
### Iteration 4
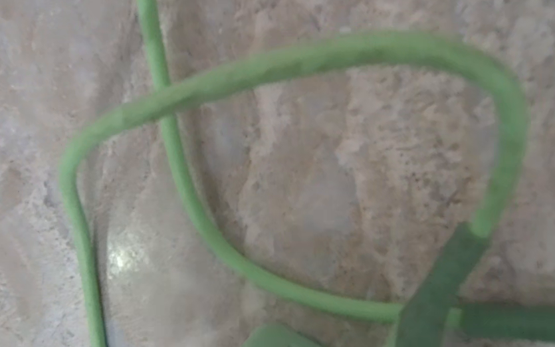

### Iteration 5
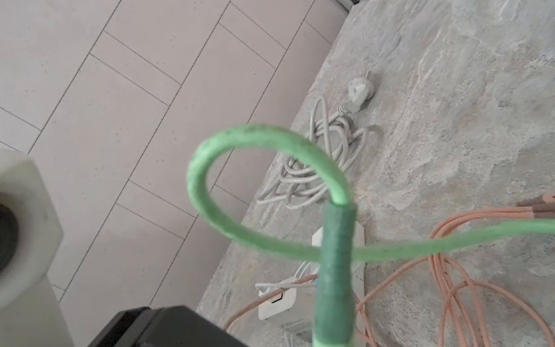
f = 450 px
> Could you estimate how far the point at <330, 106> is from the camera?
0.649 metres
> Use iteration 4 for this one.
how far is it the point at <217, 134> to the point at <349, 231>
0.035 metres
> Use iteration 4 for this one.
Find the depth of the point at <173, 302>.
0.114 metres
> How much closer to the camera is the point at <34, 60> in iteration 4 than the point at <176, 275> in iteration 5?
0.627 metres
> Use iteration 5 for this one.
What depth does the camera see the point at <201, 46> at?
0.716 metres
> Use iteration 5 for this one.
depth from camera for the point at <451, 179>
0.399 metres
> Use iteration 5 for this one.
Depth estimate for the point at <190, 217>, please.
0.740 metres
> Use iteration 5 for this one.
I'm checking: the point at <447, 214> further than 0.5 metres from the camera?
no
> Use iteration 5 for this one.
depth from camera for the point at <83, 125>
0.660 metres
